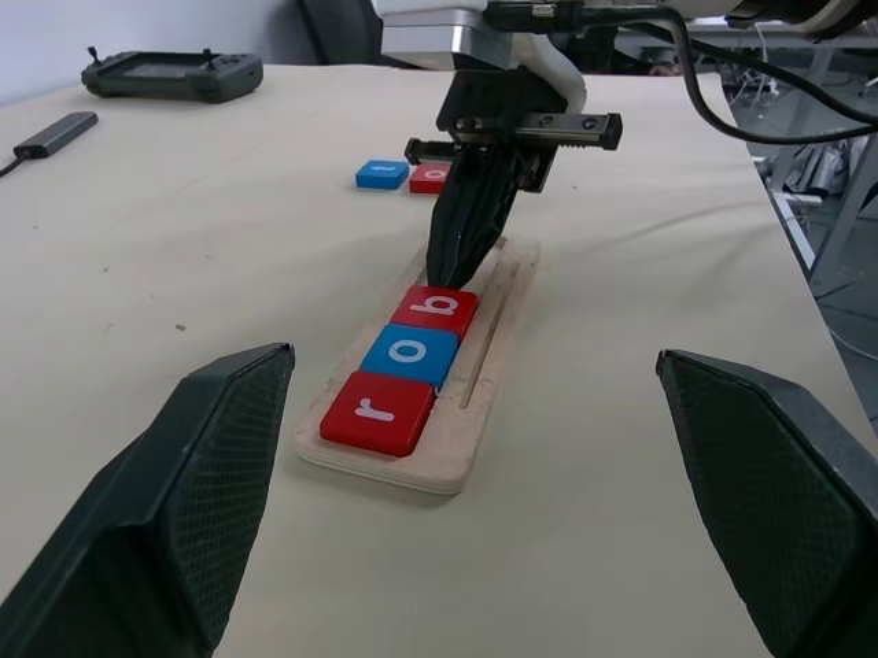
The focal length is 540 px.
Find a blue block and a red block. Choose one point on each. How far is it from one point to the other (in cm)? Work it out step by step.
Blue block: at (409, 352), depth ~ 21.2 cm
Red block: at (379, 411), depth ~ 18.7 cm
Offset across the image ~ 2.1 cm
Depth offset = 21.2 - 18.7 = 2.5 cm
Total distance = sqrt(offset across the image**2 + depth offset**2) = sqrt(2.1**2 + 2.5**2) = 3.3 cm
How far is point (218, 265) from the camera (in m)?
0.304
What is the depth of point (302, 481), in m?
0.186
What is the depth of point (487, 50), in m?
0.205
